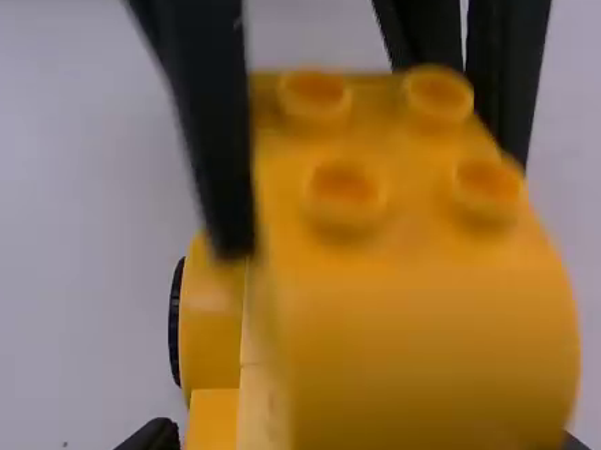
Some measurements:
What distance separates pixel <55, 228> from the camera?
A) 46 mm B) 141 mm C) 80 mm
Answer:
B)
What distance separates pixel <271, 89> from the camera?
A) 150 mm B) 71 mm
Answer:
B)
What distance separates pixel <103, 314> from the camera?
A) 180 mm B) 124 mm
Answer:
B)
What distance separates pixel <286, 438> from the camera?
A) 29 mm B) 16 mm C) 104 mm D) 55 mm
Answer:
D)
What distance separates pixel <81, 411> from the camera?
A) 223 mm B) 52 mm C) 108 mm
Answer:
C)
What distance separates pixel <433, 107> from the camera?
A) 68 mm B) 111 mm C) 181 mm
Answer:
A)
